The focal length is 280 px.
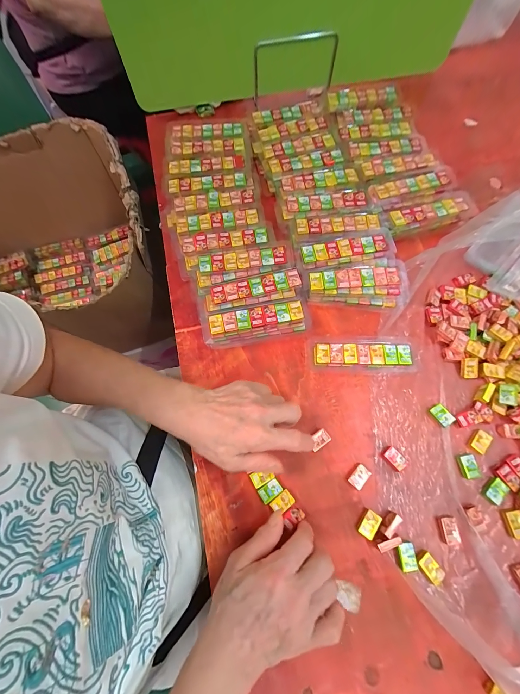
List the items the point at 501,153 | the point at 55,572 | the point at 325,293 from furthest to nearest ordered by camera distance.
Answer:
the point at 501,153, the point at 325,293, the point at 55,572

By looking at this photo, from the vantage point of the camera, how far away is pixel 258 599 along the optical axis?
0.233 m

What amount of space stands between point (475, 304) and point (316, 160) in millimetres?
325

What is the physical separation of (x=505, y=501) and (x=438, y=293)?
0.263 meters

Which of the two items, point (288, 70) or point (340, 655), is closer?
point (340, 655)

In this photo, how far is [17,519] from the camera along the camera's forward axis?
0.177 metres

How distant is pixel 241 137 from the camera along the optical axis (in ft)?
1.562

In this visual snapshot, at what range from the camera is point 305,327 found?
1.247 ft

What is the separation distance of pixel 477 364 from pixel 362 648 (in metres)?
0.332

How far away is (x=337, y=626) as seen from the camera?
23.8 centimetres

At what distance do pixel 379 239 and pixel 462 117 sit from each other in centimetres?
38.9

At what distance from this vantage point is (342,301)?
397 mm

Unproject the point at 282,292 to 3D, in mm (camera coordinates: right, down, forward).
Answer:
(31, -73, 377)

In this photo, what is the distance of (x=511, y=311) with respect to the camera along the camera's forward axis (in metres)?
0.386

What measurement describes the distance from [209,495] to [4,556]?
18.5 centimetres

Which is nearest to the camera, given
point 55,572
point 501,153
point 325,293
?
point 55,572

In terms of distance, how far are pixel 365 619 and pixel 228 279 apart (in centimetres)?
41.3

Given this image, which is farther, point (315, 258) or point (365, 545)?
point (315, 258)

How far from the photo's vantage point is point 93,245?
808mm

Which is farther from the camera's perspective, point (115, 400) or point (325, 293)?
point (325, 293)

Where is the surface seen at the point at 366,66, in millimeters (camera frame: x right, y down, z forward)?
(224, -590, 590)

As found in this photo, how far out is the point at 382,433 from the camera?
0.339 metres

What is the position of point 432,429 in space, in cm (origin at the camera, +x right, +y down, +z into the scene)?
(21.0, 10.1, 34.0)
